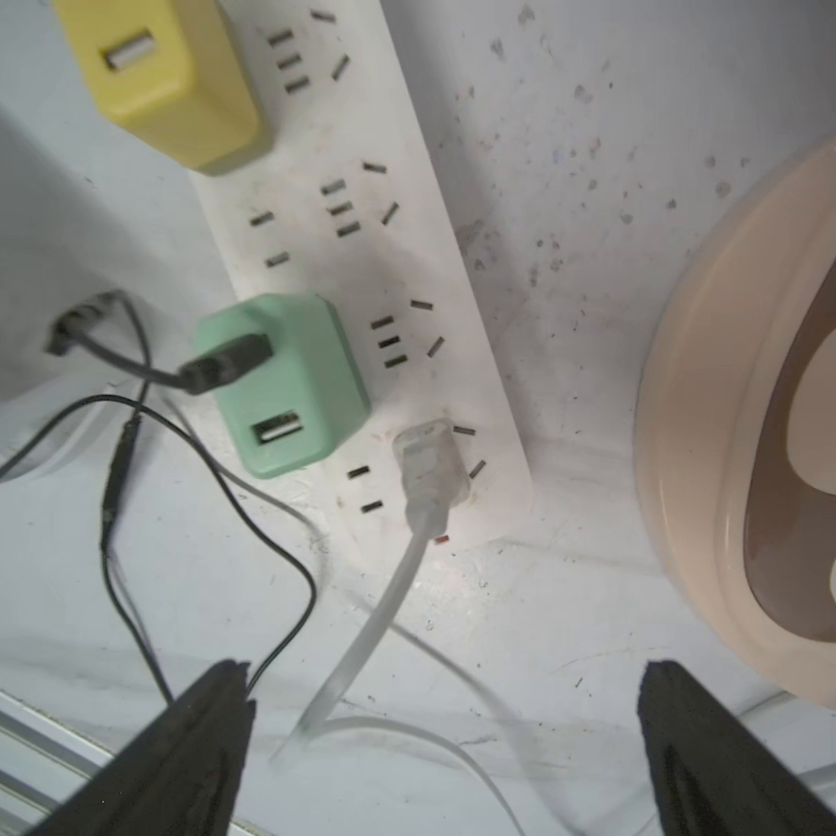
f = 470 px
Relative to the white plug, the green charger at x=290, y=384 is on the left in the image.
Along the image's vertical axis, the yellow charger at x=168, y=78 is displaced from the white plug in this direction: up.
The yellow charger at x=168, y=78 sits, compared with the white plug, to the left in the photo.
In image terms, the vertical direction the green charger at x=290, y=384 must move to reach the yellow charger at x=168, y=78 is up.
